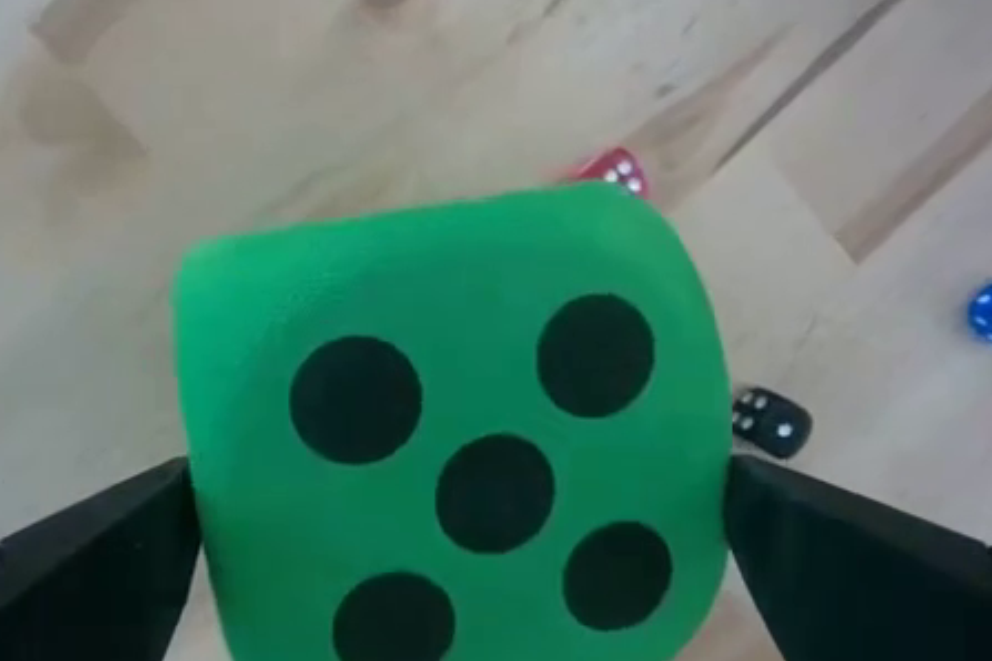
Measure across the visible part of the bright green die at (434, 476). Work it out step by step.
Physical size ≈ 7.4 cm
Opposite edges: (200, 513), (729, 431)
Size in the image = √((729 - 200)² + (513 - 431)²) = 535 px
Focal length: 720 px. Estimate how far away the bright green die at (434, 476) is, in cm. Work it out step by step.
Depth = focal length · physical size / size in the image = 720 · 7.4 / 535 = 10.0 cm
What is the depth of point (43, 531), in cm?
7.9
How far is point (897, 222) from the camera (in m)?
0.18
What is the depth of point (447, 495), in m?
0.10
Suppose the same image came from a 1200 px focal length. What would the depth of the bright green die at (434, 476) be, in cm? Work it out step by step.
Depth = focal length · physical size / size in the image = 1200 · 7.4 / 535 = 16.6 cm
